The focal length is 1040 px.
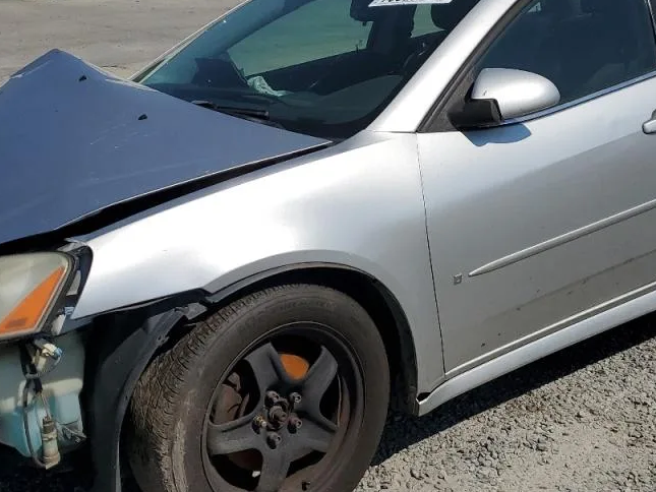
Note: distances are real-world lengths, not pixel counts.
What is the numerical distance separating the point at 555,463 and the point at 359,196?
109cm

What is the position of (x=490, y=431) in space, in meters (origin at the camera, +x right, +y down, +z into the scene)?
(0.55, 0.63, 3.48)

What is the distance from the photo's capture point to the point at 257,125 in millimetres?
3114

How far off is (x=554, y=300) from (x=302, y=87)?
43.1 inches

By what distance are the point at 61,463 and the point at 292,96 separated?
53.2 inches

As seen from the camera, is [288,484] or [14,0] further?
[14,0]

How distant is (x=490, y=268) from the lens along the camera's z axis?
312 cm

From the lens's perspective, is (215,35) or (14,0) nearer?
(215,35)

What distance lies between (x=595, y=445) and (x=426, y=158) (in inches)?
43.9

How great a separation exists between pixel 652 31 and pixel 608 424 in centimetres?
141

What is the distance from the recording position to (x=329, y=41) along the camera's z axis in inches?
153

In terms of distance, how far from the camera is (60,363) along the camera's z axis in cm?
265

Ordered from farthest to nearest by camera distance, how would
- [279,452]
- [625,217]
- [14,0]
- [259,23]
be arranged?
[14,0]
[259,23]
[625,217]
[279,452]

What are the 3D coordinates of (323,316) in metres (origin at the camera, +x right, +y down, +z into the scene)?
(-0.01, 0.19, 2.81)

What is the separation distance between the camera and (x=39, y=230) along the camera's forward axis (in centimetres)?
268

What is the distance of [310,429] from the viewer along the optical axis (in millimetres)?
2895

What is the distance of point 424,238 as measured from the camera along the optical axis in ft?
9.76

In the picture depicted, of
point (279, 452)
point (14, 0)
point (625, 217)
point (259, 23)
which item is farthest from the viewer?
point (14, 0)

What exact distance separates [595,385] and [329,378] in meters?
1.29

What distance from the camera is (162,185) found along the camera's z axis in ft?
9.01

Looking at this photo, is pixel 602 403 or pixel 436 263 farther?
pixel 602 403

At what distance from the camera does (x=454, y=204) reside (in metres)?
3.02

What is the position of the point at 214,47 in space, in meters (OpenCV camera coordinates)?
(-0.43, -0.76, 4.02)
